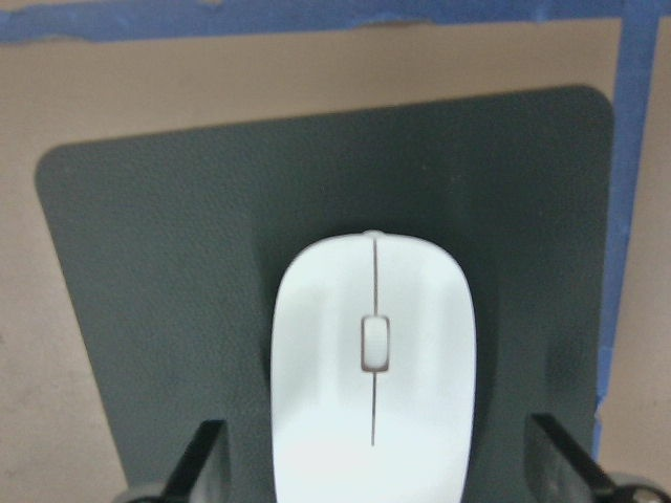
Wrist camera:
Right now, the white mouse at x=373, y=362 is 2.9 centimetres from the gripper tips.
